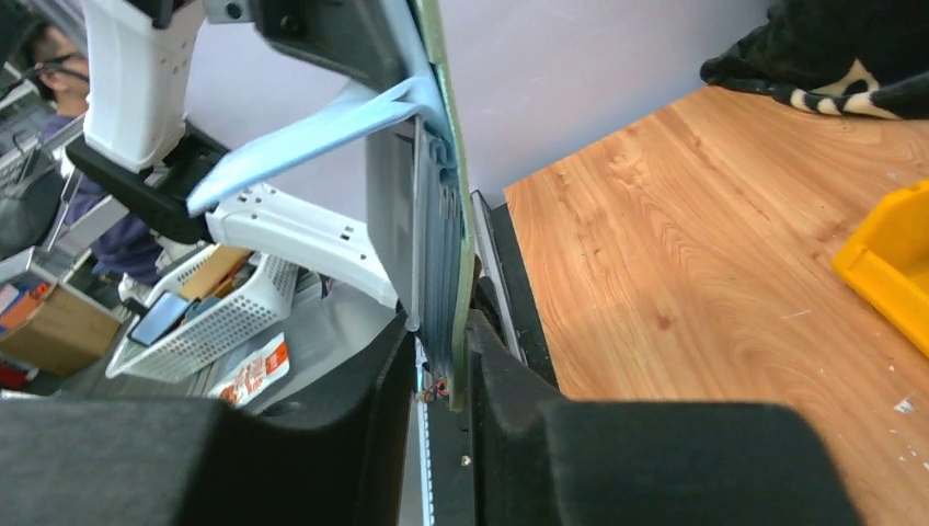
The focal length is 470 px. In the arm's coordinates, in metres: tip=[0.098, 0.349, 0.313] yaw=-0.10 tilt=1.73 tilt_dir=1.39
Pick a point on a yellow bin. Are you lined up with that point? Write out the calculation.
Yellow bin: at (882, 260)
Where the gripper would land if lowered straight down: below the image
Error right in the image: about 0.232 m
Error up in the image: about 0.161 m
Image right, in the arm's axes = (cos(yaw), sin(yaw)) = (cos(-0.10), sin(-0.10)) = (0.995, -0.100)
Image up, in the arm's axes = (-sin(yaw), cos(yaw)) = (0.100, 0.995)
Move = error right * image right + error up * image up = 0.232 * (0.995, -0.100) + 0.161 * (0.100, 0.995) = (0.247, 0.137) m
New position = tip + move = (0.098, 0.349) + (0.247, 0.137) = (0.345, 0.486) m
Length of the move = sqrt(0.247^2 + 0.137^2) = 0.282 m
Lined up (within 0.02 m)? 0.282 >= 0.02, so no
